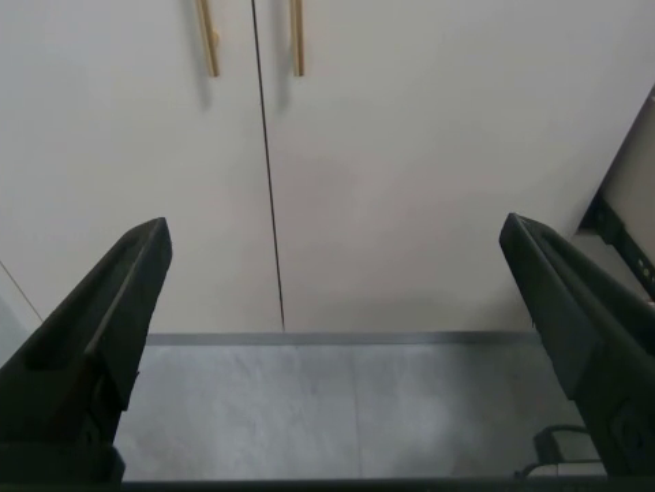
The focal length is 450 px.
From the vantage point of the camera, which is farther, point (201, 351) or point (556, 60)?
point (201, 351)

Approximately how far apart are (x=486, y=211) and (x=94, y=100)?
17.19 inches

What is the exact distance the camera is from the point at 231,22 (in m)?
0.37

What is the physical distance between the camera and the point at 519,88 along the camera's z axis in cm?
42.8

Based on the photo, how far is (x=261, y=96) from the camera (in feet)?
1.38

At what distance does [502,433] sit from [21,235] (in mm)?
734

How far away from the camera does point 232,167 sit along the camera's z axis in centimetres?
47.3

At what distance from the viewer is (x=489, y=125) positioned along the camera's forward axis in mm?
453

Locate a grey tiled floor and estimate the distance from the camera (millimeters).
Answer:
[348,397], 721 millimeters

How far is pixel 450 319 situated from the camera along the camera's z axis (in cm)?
67.2

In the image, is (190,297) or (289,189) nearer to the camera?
(289,189)

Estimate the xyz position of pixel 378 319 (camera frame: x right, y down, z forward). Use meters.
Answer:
(0.075, 0.108, 0.665)

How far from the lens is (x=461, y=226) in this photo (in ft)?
1.79

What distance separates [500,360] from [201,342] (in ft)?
1.70

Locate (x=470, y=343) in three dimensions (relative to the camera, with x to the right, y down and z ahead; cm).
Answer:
(25.0, 17.1, 79.3)

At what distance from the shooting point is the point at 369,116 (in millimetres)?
440

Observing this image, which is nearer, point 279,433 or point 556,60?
point 556,60

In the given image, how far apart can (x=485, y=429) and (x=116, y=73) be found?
27.17 inches
